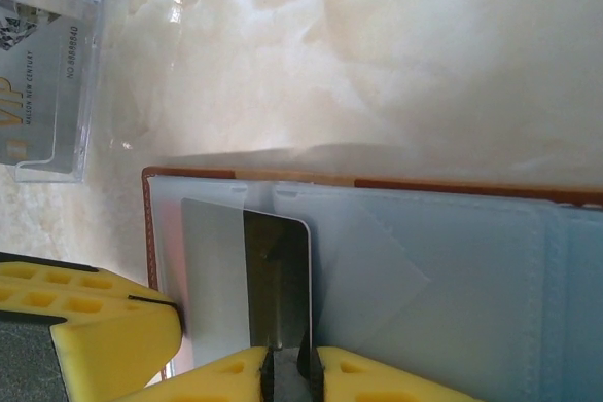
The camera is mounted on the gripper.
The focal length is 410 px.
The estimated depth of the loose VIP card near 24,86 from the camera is 7.4 inches.
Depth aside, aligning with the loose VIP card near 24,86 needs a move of 4.9 inches to the left and 1.8 inches up.
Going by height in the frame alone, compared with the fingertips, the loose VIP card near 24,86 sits higher.
